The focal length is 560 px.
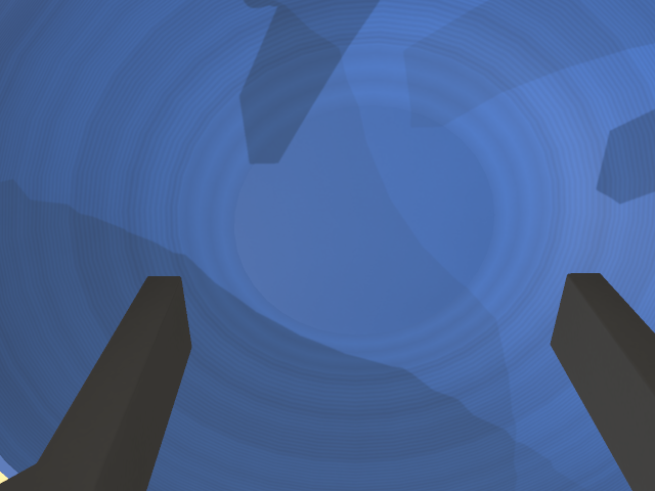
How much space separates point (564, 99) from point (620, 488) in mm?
95

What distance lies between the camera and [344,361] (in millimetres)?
164

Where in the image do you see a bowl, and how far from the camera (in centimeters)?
(328,228), 14.3 centimeters

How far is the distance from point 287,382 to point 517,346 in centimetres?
6.6

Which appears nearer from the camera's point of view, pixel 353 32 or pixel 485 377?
pixel 353 32

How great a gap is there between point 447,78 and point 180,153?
63mm

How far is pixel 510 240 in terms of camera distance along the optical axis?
0.145 metres

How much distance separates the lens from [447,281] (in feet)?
0.498

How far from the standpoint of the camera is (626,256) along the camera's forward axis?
0.134 metres

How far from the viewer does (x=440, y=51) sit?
0.119 meters

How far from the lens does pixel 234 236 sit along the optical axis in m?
0.143

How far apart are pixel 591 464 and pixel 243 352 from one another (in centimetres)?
9.7

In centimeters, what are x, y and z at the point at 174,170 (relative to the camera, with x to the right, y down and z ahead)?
(-3.6, -1.8, 13.0)

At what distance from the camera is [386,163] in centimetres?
13.4

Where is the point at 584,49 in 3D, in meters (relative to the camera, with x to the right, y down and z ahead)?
(0.051, -0.039, 0.109)

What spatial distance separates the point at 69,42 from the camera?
0.093 metres

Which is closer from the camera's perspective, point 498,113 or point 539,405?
point 498,113

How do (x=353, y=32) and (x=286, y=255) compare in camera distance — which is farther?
(x=286, y=255)
